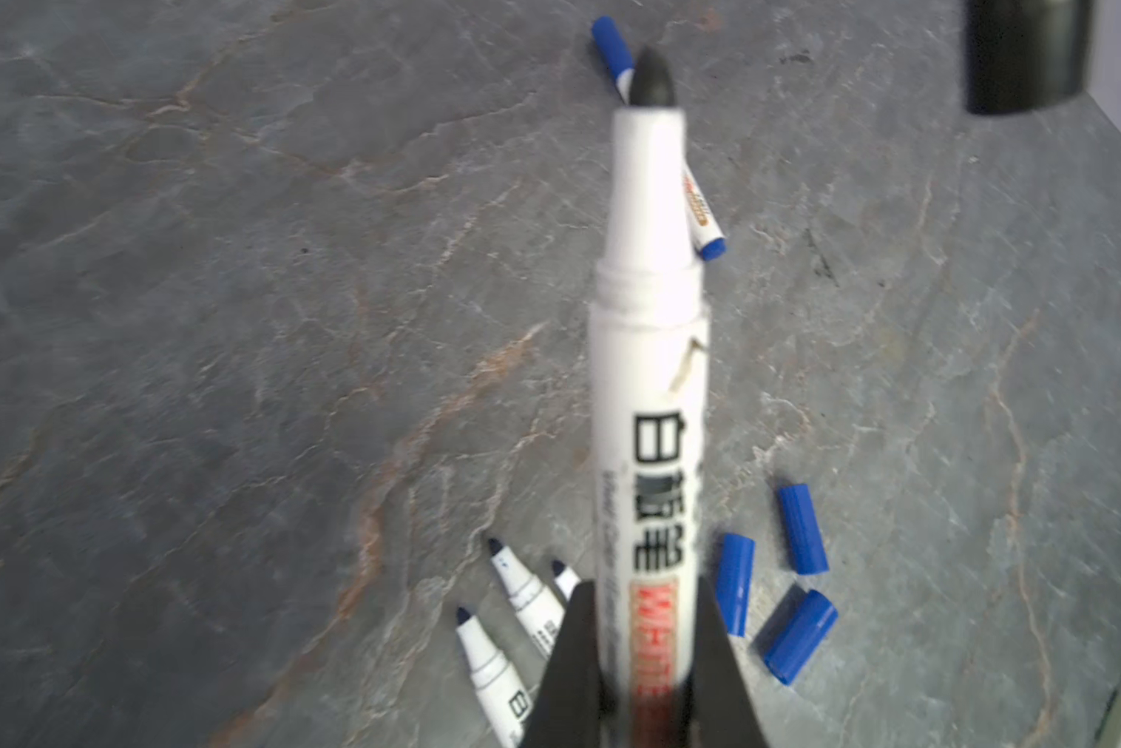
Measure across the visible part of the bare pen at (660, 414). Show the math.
True size ≈ 1.2 cm
Edge pixels: (591, 414), (704, 414)
Apparent size = 704 − 591 = 113 px
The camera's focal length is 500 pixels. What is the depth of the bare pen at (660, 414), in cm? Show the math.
Distance from the camera = focal length × true size / apparent size = 500 × 1.2 / 113 = 5.3 cm
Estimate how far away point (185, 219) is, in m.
0.19
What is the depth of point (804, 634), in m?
0.20
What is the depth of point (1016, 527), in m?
0.26
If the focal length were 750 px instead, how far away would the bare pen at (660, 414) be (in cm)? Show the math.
Distance from the camera = focal length × true size / apparent size = 750 × 1.2 / 113 = 8.0 cm
